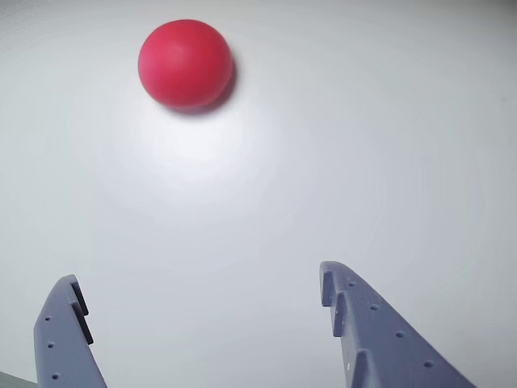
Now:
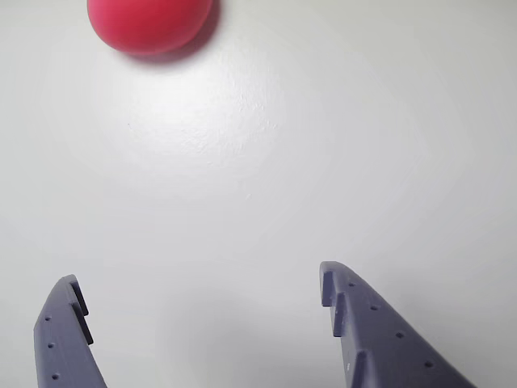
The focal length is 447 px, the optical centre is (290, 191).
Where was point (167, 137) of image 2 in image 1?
[198, 170]
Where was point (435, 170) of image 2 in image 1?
[400, 195]
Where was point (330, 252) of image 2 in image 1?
[320, 256]
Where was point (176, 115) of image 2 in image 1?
[204, 153]
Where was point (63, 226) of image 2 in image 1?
[112, 237]
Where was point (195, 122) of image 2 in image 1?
[219, 159]
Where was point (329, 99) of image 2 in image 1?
[319, 143]
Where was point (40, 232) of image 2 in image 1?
[92, 241]
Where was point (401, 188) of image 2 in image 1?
[373, 209]
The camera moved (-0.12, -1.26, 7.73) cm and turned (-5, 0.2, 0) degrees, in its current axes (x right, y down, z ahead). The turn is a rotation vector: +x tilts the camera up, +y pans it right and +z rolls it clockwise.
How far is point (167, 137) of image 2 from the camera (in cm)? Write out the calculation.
Same point in image 1: (198, 170)
Lens distortion: too large to triangulate
Estimated depth ≈ 21.7 cm
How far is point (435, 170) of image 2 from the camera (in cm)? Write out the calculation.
Same point in image 1: (400, 195)
Lens distortion: too large to triangulate
Estimated depth ≈ 22.2 cm
